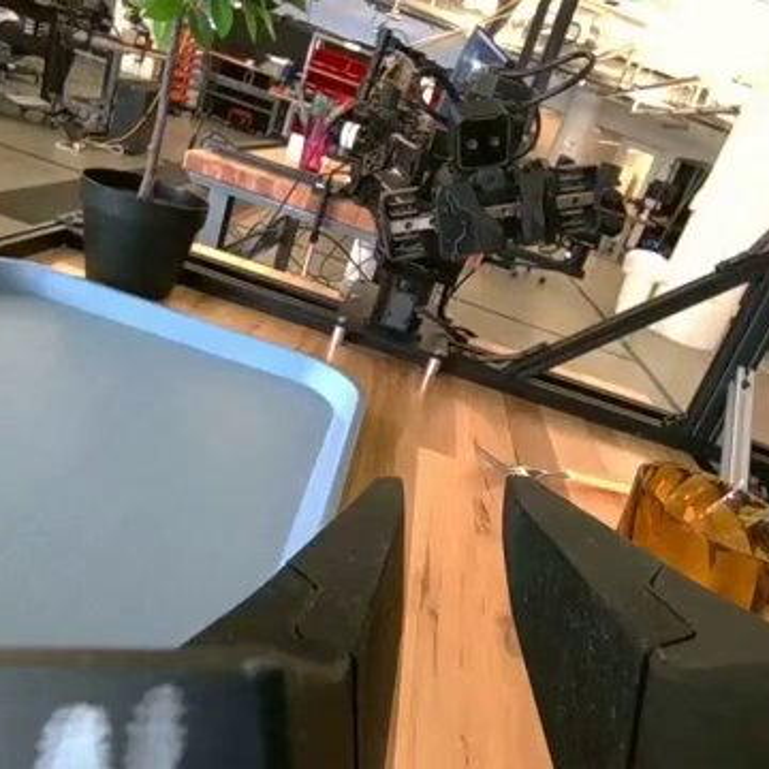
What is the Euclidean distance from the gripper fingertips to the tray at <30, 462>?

0.348 metres in a straight line.

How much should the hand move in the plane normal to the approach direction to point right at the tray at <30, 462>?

Move 0.215 metres to the left and 0.113 metres down.

